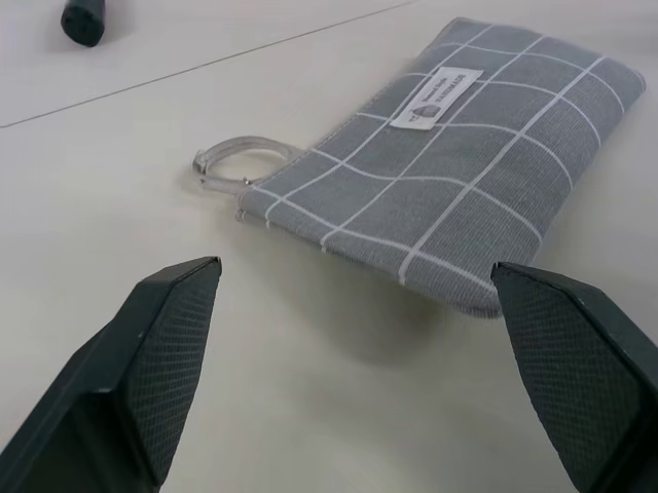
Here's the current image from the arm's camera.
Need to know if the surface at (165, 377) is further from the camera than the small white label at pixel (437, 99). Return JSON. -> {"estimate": false}
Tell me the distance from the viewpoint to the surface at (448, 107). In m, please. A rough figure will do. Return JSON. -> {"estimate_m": 0.21}
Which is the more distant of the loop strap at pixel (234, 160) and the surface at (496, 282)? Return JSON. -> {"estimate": "loop strap at pixel (234, 160)"}
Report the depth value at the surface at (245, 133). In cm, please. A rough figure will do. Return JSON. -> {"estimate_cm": 24}
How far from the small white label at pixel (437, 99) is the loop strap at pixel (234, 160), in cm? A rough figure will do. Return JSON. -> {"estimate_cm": 12}
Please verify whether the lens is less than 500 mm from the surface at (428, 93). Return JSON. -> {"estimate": true}
